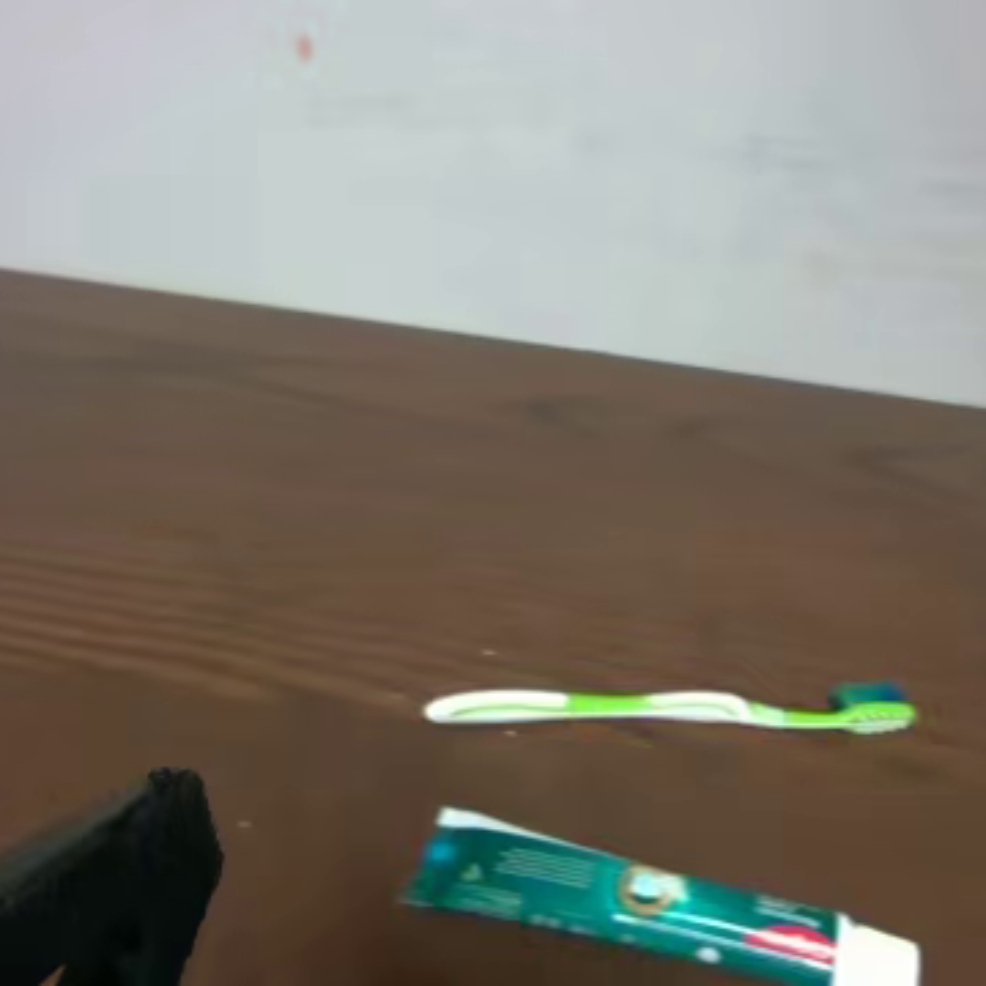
**To center the gripper's aim on the toothpaste tube at column 502, row 872, which vertical direction in the camera picture?**
down

**Check: the toothpaste tube at column 502, row 872 lies to the left of the end effector? True or false?**
True

**Sideways adjustment for the green toothbrush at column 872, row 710, in centimeters? Count left as positive.**
-10.1

